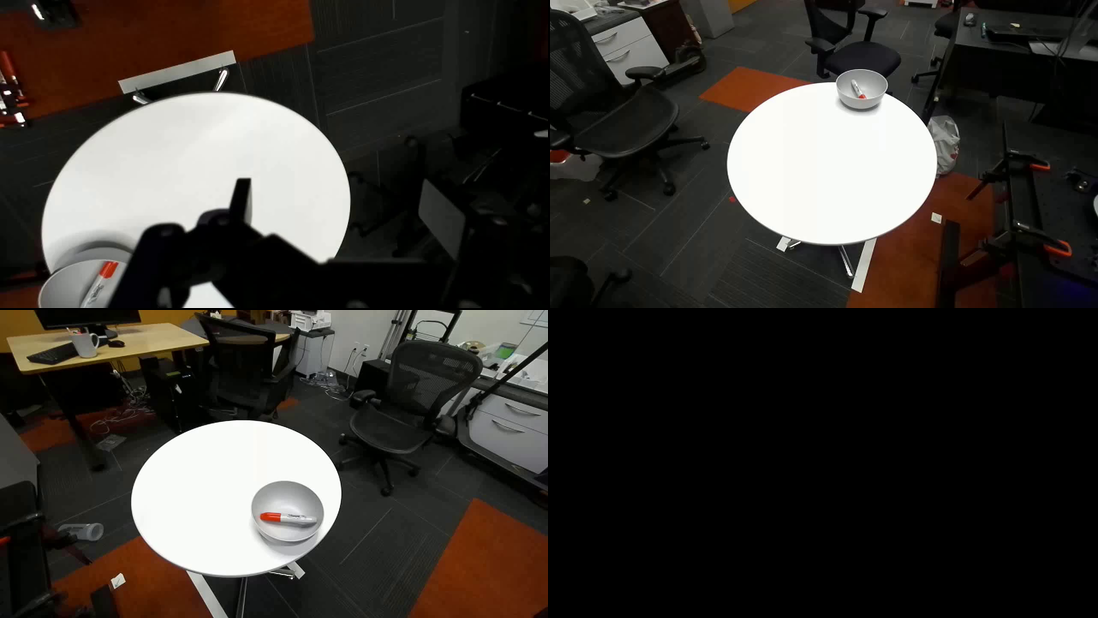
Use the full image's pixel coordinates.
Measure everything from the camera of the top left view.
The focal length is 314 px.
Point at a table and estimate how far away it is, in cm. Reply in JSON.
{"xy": [179, 158], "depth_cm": 54.4}
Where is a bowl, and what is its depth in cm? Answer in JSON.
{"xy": [59, 287], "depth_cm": 56.5}
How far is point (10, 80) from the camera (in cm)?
102.2
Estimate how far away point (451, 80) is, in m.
1.616
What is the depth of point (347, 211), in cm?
70.0
